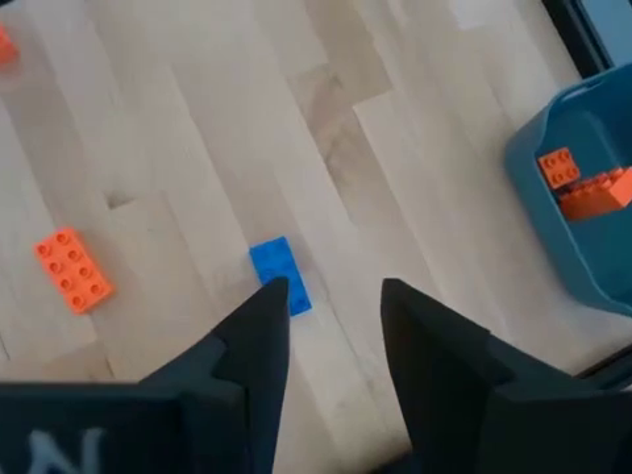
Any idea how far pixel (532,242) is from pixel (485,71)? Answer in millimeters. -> 176 mm
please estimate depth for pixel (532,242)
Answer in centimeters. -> 42.1 cm
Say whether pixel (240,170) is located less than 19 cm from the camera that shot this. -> no
